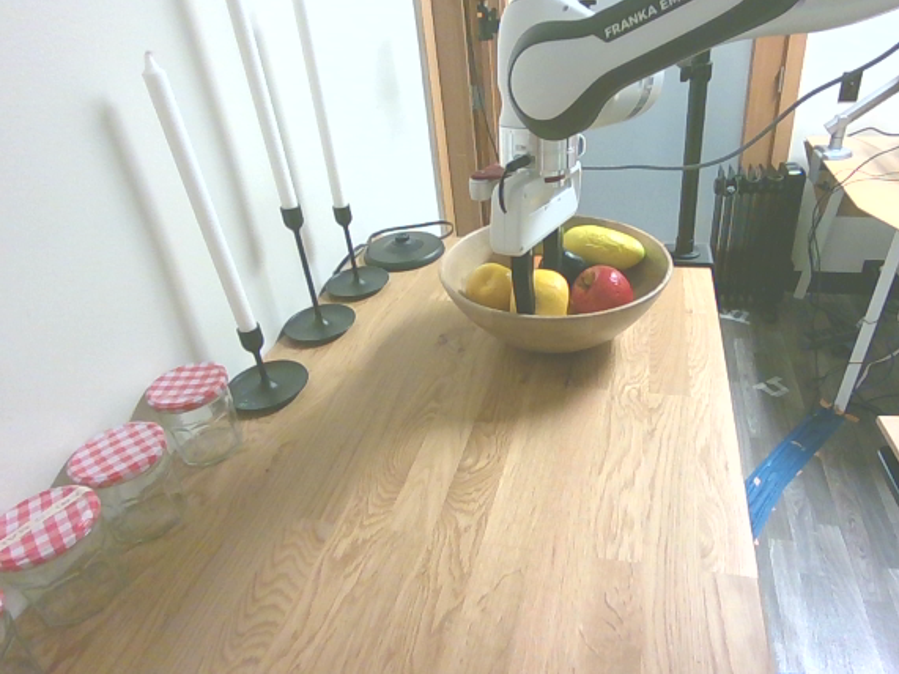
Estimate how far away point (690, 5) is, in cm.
45.8
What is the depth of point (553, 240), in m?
0.78
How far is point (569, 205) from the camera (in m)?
0.77
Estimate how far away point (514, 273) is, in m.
0.71
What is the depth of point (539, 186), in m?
0.67
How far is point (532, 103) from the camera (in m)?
0.54
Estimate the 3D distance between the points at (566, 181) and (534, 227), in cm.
11.6
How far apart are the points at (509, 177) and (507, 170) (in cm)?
0.7
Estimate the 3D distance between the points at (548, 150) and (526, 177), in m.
0.04
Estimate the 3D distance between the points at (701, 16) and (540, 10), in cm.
20.2
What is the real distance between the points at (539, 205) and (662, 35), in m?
0.24
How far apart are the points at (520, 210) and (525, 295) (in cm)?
12.1
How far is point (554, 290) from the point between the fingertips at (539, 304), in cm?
4.1
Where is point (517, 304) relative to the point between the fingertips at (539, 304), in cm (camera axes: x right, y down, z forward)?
-2.8, -0.1, -4.6
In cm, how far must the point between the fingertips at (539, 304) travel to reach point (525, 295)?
6.2
